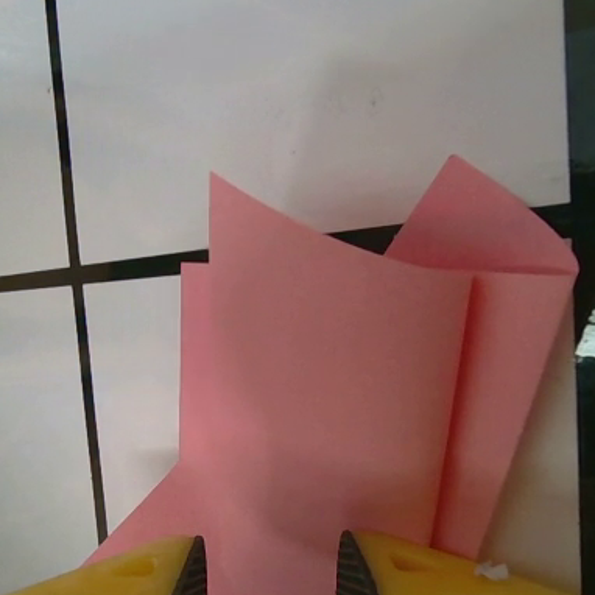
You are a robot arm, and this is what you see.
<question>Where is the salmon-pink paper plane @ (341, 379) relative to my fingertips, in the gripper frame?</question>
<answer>0.9 centimeters right / 2.8 centimeters up / 0.8 centimeters forward</answer>
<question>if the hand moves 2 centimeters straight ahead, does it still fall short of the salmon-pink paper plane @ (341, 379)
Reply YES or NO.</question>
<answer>NO</answer>
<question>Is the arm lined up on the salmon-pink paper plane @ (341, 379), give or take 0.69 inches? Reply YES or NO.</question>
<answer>NO</answer>
